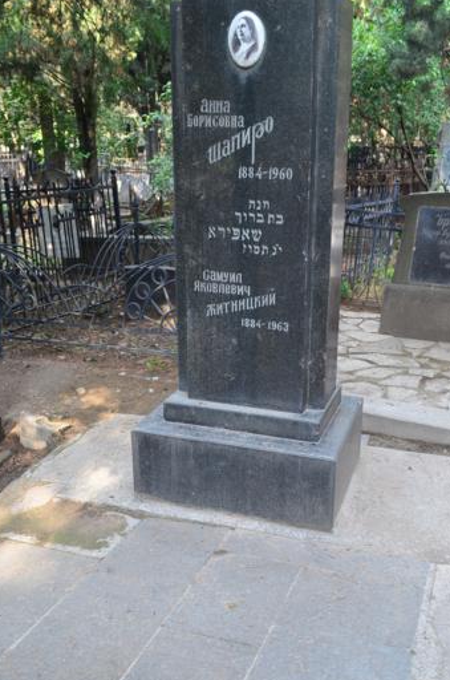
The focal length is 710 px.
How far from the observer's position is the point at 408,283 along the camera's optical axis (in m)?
7.05

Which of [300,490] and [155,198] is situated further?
[155,198]

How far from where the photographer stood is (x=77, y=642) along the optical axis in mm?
2850

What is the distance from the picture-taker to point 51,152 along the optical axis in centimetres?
1964

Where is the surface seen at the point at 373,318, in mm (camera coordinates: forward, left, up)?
(7946, -1675, 245)

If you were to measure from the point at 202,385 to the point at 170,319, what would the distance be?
4455mm

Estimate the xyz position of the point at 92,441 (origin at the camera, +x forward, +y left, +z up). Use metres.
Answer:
(4.78, 0.90, -0.69)

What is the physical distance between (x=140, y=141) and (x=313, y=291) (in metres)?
23.6

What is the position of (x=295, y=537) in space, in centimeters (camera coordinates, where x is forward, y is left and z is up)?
(355, -36, -100)

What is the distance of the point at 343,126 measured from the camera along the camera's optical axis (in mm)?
3494

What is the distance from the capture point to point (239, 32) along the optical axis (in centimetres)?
329

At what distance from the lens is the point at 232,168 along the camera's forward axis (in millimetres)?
3469

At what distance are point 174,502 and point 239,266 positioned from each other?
1.35m

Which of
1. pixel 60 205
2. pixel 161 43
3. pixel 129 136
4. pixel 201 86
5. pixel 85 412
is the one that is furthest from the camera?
pixel 129 136

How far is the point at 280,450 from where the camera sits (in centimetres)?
356

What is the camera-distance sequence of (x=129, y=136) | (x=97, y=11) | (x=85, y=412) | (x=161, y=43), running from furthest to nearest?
(x=129, y=136)
(x=161, y=43)
(x=97, y=11)
(x=85, y=412)

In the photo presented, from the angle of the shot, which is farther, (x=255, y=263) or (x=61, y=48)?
(x=61, y=48)

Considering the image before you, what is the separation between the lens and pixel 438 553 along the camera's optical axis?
11.2ft

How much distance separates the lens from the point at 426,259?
22.9ft

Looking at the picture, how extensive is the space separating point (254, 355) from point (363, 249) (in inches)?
266

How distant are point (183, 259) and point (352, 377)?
2.66m

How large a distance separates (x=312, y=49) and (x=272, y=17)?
24 centimetres

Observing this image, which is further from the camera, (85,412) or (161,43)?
(161,43)
